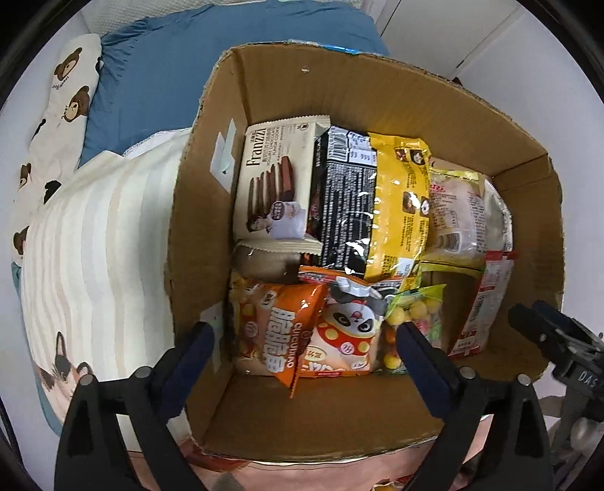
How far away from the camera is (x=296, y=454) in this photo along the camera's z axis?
92 mm

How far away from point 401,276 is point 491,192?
14.5 cm

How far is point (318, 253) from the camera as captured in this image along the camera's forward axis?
150 mm

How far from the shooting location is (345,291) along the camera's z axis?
14.9 centimetres

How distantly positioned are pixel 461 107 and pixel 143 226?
0.971ft

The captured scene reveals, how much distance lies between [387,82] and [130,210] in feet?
0.80

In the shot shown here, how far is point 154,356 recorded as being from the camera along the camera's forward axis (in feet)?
0.59

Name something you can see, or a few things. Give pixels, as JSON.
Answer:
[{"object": "bed", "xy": [87, 241]}]

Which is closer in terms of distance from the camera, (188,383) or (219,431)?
(188,383)

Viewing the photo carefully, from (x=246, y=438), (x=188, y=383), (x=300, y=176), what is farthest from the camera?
(x=300, y=176)

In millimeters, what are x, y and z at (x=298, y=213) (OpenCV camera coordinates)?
(-4, -27, 144)

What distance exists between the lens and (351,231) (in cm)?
15.4

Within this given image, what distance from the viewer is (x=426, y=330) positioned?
6.77 inches

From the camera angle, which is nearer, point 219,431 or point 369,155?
point 219,431

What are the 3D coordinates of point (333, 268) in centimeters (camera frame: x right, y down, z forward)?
(2.0, 0.7, 15.4)

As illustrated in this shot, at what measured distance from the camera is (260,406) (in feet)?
0.43

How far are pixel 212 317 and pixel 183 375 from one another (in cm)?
5.6

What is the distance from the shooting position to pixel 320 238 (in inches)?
6.07
